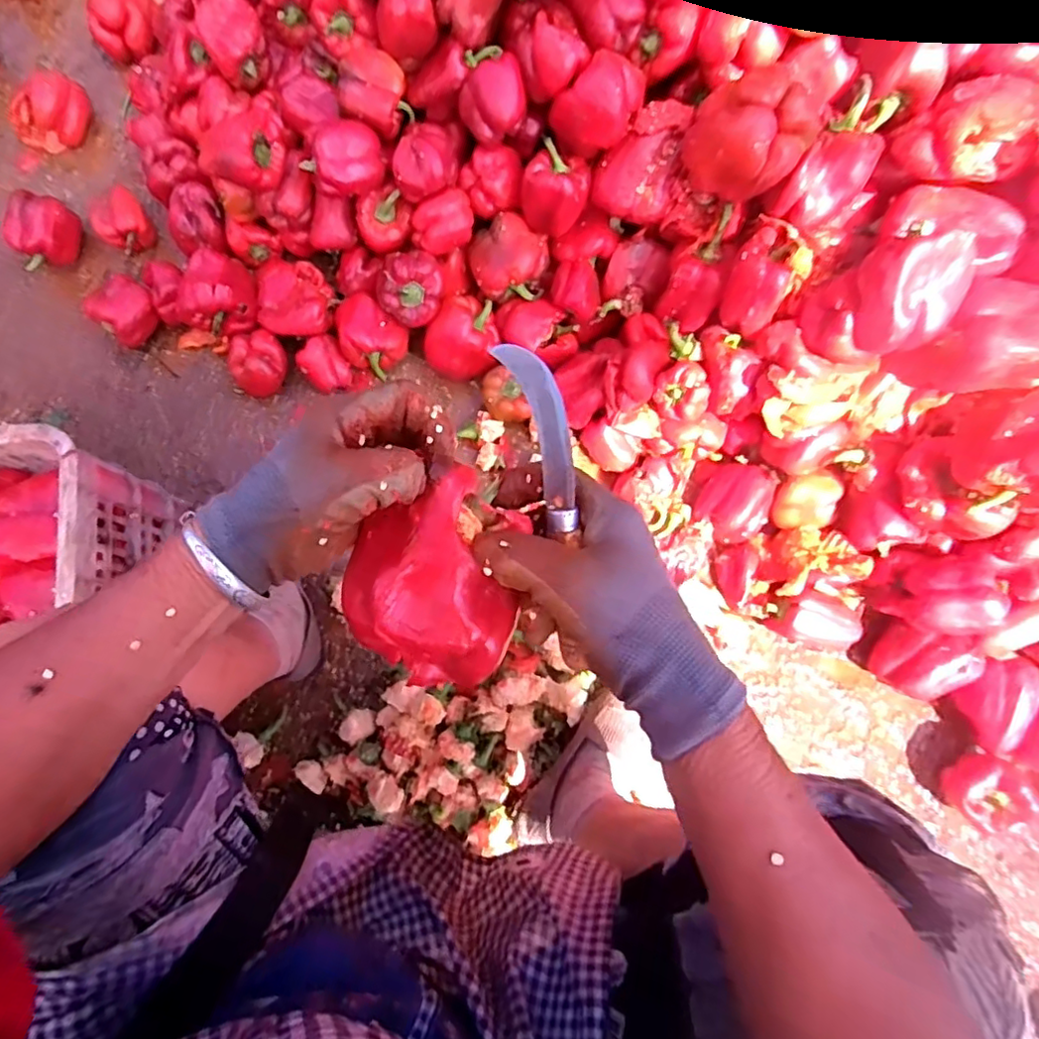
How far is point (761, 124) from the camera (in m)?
0.55
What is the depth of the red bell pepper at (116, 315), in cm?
82.5
